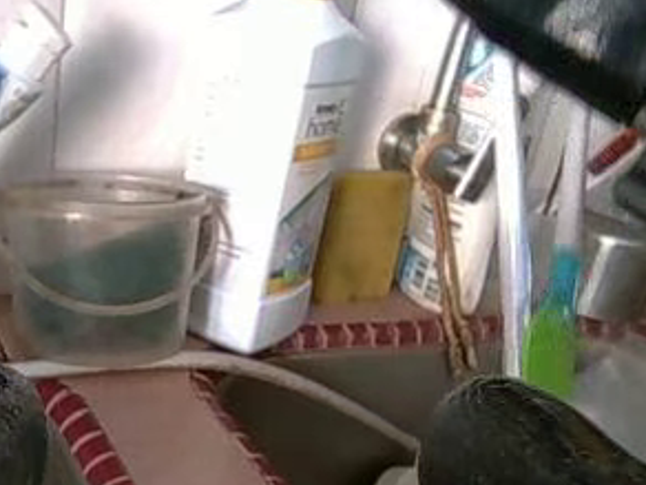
Between the spot at pixel [129, 390] and the spot at pixel [644, 335], which is at greater depth?
a: the spot at pixel [644, 335]
b: the spot at pixel [129, 390]
a: the spot at pixel [644, 335]
Need the closer of the spot at pixel [180, 359] and the spot at pixel [467, 149] to the camera.
a: the spot at pixel [467, 149]
b: the spot at pixel [180, 359]
b: the spot at pixel [180, 359]
How far is the spot at pixel [228, 395] from me, looking through this camera?
a: 1153 mm
b: 528 mm
b: 528 mm
Estimate the camera's range to the spot at pixel [582, 7].
a: 361 mm
b: 214 mm
b: 214 mm
What's the as-the-crow-flies distance from the spot at pixel [237, 102] to the spot at pixel [467, 149]?
a: 86 mm
b: 186 mm
b: 186 mm
What is the depth value of the spot at pixel [237, 102]?
a: 120 mm
b: 312 mm
c: 194 mm
d: 502 mm
d: 502 mm
